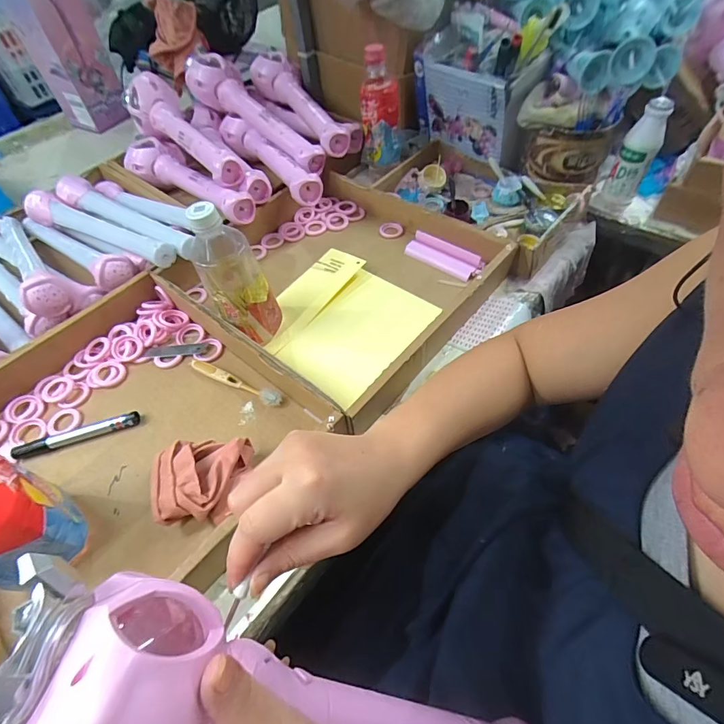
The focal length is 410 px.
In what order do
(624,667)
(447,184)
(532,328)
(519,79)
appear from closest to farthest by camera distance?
(624,667) → (532,328) → (519,79) → (447,184)

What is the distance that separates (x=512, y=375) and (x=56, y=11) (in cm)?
105.4

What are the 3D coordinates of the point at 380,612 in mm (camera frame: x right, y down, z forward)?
(22, 291, 478)

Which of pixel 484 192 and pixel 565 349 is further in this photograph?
pixel 484 192

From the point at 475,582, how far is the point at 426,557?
0.351ft

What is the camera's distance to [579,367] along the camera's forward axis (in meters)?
0.31

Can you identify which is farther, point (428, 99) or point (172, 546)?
point (428, 99)

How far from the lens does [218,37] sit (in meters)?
1.06

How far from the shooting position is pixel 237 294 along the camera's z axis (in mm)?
474

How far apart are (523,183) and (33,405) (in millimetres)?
777

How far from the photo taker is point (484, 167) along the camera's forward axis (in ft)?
2.38

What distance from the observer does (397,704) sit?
26.9cm

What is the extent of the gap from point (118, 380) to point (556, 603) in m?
0.52

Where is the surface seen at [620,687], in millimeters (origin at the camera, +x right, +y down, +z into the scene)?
(128, 162, 203)

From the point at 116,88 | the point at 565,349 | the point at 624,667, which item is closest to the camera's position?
the point at 624,667

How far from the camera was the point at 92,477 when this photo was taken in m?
0.45

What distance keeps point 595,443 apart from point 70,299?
61.4 cm

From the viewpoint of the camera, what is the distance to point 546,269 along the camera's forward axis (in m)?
0.60

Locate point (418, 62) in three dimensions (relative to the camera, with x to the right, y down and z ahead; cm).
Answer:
(9.6, -50.2, 68.7)

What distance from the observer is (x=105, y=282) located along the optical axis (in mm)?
560

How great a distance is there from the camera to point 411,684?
42.6 centimetres

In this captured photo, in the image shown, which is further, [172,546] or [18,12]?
[18,12]

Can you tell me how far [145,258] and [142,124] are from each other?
0.33m
